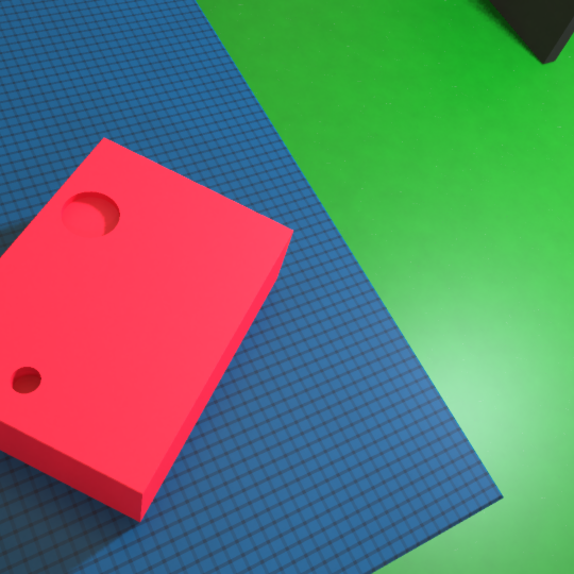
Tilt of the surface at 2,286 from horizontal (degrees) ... 0
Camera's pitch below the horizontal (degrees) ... 58
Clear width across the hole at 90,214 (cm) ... 4
